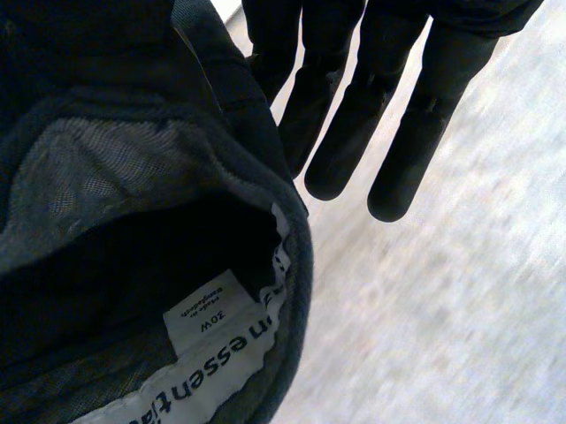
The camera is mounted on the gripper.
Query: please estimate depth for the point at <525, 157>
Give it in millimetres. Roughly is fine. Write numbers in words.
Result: Five hundred fifty-eight millimetres.
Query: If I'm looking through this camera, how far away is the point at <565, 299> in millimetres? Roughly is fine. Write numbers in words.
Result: Four hundred eighty-seven millimetres.
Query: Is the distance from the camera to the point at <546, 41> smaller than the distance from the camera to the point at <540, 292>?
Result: No.
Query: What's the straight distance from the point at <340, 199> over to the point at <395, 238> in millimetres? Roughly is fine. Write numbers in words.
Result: One hundred twenty-one millimetres.
